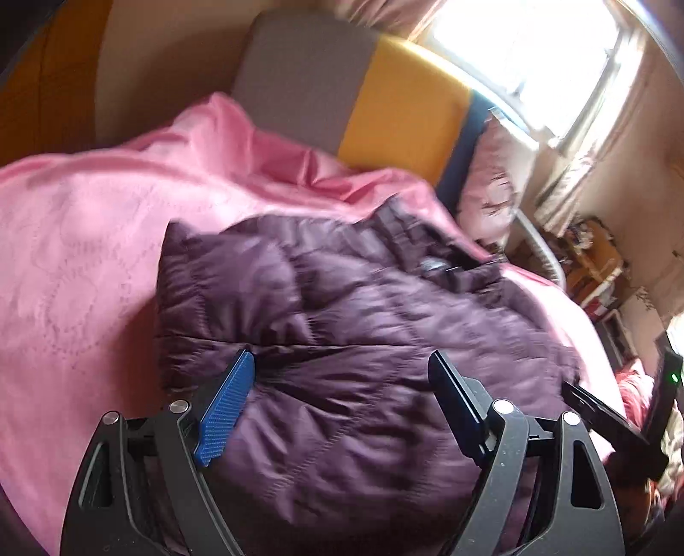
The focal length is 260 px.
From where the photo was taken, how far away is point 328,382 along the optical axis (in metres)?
0.115

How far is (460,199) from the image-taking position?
0.858 meters

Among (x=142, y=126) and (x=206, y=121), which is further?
(x=142, y=126)

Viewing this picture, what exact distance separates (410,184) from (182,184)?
67.5cm

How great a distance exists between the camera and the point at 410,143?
753 mm

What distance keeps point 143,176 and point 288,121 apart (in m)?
0.557

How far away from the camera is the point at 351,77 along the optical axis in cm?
60.0

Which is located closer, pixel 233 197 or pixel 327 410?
pixel 327 410

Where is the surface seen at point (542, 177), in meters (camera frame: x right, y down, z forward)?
(1.252, -0.672, 1.180)

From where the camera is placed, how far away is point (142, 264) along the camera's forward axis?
161 mm

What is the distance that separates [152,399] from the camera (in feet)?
0.371

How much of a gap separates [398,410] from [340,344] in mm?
42

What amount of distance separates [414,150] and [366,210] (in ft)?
1.008

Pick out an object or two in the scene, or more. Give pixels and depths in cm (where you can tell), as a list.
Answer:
- pink bedspread (77, 257)
- purple quilted jacket (364, 342): 12.9 cm

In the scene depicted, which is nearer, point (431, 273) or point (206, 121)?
point (431, 273)

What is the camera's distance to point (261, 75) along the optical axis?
55.2cm

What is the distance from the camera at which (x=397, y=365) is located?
12.1cm

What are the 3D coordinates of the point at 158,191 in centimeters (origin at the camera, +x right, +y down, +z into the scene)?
(-19.5, -10.0, 21.9)
